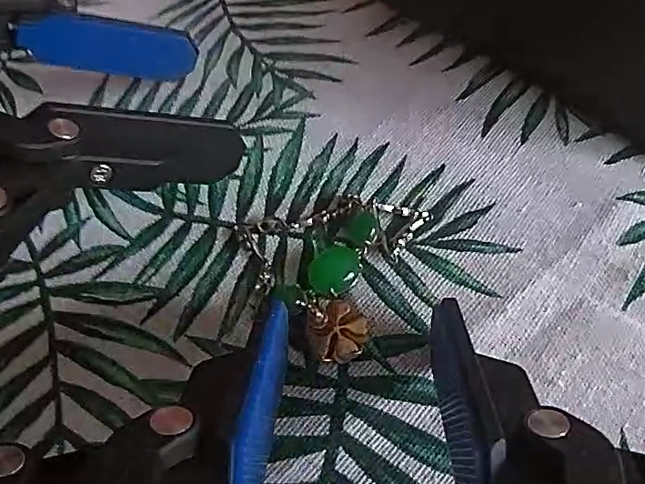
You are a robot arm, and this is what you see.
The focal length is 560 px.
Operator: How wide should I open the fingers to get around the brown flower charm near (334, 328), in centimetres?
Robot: around 1.5 cm
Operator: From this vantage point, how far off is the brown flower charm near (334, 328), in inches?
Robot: around 5.1 in
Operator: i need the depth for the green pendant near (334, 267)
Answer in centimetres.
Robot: around 14.0 cm
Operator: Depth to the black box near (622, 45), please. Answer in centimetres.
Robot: around 14.4 cm
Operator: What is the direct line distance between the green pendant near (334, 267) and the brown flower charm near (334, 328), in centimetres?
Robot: around 1.7 cm
